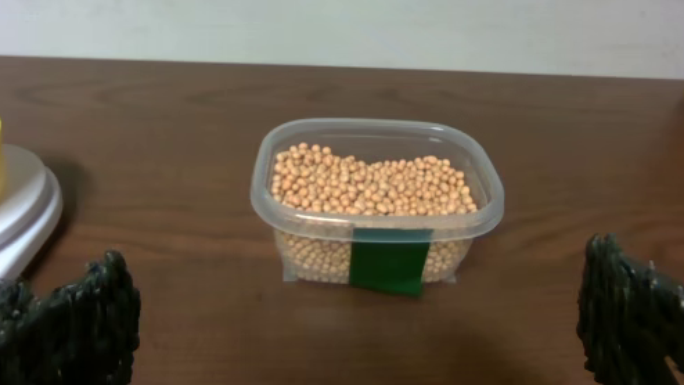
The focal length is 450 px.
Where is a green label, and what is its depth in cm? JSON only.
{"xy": [385, 262], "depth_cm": 27.9}
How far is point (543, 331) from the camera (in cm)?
28.3
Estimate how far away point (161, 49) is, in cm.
59.6
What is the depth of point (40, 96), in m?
0.512
